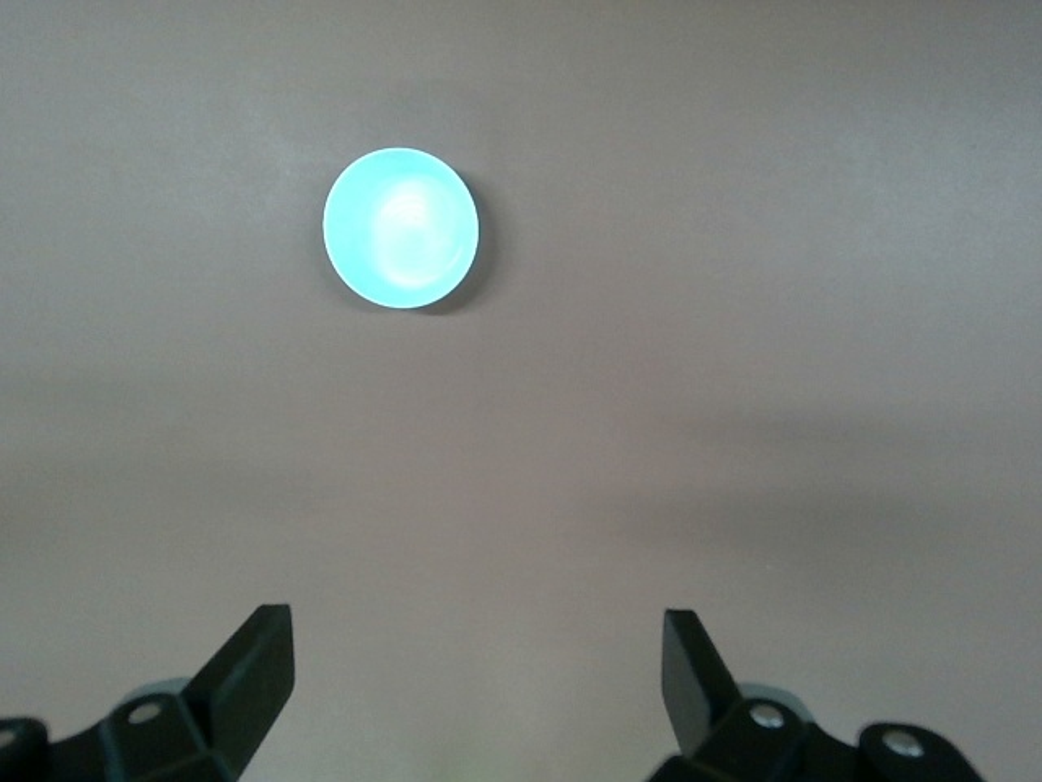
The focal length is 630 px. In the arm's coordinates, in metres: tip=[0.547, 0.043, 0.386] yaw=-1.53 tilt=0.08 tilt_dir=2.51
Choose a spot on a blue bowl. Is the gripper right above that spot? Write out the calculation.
Blue bowl: at (399, 220)
Spot straight below the gripper: (529, 384)
Error right in the image ≈ -0.104 m
Error up in the image ≈ 0.136 m
Image right, in the arm's axes = (cos(yaw), sin(yaw)) = (cos(-1.53), sin(-1.53)) = (0.041, -0.999)
Image up, in the arm's axes = (-sin(yaw), cos(yaw)) = (0.999, 0.041)
Move = error right * image right + error up * image up = -0.104 * (0.041, -0.999) + 0.136 * (0.999, 0.041) = (0.132, 0.109) m
Goal = tip + move = (0.547, 0.043) + (0.132, 0.109) = (0.679, 0.152) m
Length of the move = sqrt(0.132^2 + 0.109^2) = 0.171 m
Lined up (within 0.02 m)? 0.171 >= 0.02, so no
